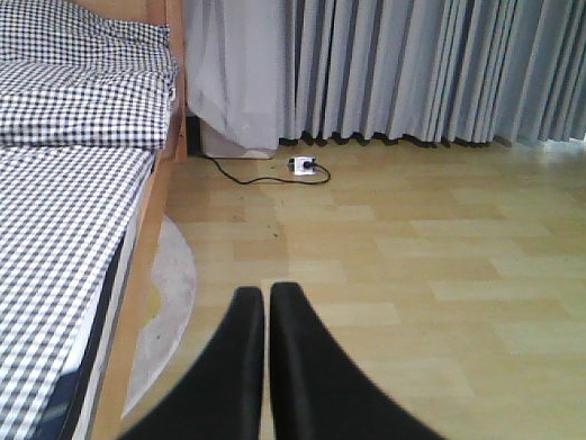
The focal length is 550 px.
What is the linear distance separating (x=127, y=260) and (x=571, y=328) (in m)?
1.26

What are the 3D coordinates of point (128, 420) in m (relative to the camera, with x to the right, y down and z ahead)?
(-0.360, 0.437, 1.242)

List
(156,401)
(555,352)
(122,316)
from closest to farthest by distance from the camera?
(122,316), (156,401), (555,352)

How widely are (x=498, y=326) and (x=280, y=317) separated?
1.64m

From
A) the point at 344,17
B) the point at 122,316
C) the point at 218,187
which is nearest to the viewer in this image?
the point at 122,316

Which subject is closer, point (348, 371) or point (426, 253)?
point (348, 371)

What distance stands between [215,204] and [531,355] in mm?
1171

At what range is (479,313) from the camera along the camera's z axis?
166.4 cm

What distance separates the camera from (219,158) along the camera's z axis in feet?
8.22

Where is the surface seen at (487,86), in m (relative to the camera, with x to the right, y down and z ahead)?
(0.908, -0.628, 2.636)

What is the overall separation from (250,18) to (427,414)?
1.65 m

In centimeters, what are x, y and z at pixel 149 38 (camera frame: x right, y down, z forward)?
(-55.3, -69.7, 208.7)

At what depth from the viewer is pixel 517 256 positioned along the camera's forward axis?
6.386ft

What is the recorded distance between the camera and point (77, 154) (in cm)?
128.0

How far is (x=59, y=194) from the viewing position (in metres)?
1.11

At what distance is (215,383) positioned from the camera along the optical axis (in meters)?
0.08

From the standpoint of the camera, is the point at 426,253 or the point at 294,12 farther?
the point at 294,12

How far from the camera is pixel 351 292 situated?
1711 millimetres

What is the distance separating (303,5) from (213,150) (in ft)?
2.43

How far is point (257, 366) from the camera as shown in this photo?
88 mm

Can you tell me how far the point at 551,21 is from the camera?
253.3 centimetres

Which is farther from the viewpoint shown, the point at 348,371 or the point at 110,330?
the point at 110,330

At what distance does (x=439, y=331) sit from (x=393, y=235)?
1.618ft
